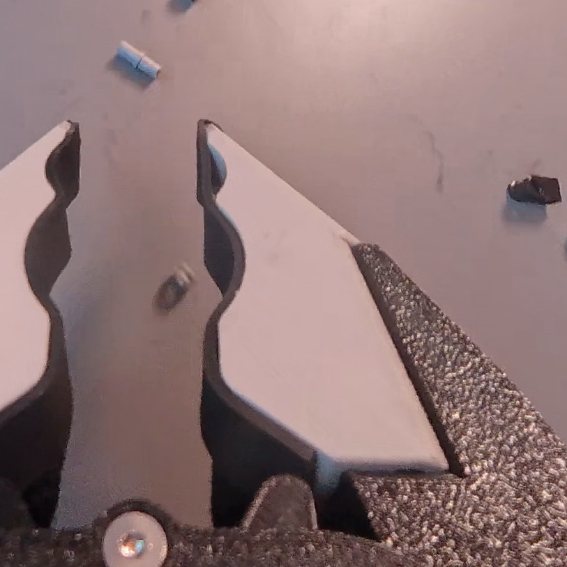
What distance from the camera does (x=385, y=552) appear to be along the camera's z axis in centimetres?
6.1

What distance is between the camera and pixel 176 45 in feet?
0.595

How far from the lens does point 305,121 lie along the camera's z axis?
0.194m

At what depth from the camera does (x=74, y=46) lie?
16.8cm

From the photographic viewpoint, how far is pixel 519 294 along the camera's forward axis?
211 mm

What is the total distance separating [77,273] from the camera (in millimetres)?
159

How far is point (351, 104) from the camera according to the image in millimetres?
202

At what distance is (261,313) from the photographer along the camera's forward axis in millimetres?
86

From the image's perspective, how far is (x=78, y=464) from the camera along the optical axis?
15.2 centimetres
